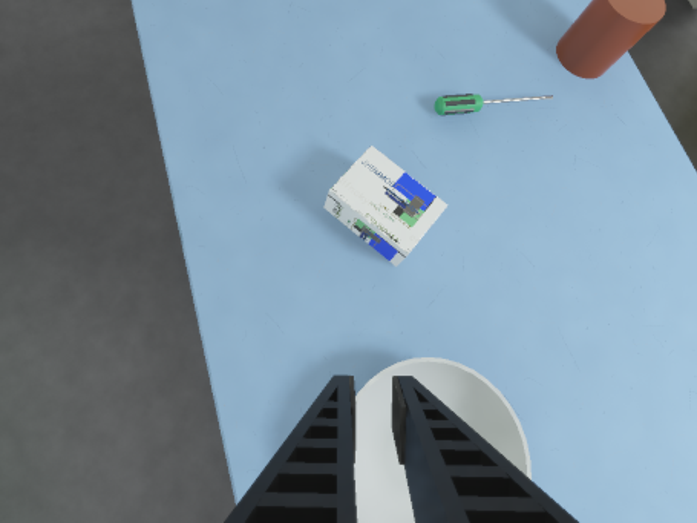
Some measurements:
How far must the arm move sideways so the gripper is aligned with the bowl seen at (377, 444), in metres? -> Right by 0.019 m.
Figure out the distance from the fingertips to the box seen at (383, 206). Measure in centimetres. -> 23.9 cm.
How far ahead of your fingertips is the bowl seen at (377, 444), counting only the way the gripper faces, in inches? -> 7.1 in.
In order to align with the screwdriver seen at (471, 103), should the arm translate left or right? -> Right.
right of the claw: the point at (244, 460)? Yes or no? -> No.
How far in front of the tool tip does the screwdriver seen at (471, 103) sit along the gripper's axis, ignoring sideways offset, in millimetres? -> 320 mm.
